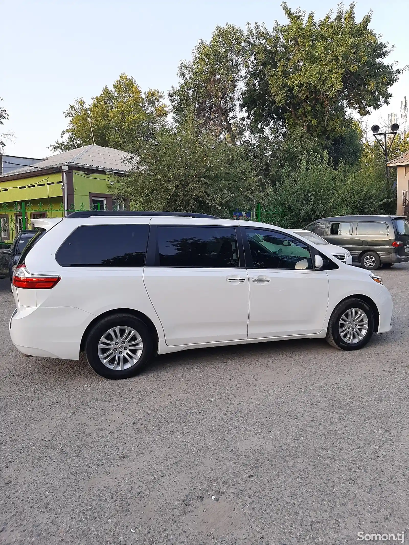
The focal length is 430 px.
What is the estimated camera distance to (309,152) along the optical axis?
25562 mm

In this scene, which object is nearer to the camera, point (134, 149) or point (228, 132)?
point (134, 149)

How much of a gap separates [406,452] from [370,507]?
30.2 inches

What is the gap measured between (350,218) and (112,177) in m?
12.9

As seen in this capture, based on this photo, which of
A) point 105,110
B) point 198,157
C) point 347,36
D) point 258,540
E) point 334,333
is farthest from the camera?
point 105,110

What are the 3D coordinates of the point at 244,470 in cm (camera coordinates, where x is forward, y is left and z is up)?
(288, -27, -132)

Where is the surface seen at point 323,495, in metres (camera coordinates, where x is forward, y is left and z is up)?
(2.61, -0.72, -1.34)

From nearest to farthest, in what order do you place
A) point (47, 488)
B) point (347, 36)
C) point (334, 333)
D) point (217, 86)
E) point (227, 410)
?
point (47, 488) < point (227, 410) < point (334, 333) < point (347, 36) < point (217, 86)

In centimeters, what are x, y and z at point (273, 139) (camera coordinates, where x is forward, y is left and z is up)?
(2727, -433, 837)

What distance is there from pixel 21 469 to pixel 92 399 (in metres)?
1.20

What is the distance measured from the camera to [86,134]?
42.0m

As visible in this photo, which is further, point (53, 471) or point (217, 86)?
point (217, 86)

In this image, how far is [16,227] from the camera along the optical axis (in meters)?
17.8

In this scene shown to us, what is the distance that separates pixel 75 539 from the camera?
2.27m

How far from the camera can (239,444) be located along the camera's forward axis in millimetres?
3207

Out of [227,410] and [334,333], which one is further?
[334,333]

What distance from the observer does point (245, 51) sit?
25.6m

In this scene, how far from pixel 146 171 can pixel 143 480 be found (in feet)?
44.8

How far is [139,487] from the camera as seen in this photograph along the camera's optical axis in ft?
8.91

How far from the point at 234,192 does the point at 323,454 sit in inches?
530

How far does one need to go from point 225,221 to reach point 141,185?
10.8m

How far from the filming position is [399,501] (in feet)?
8.32

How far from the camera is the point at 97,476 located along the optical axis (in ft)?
9.32
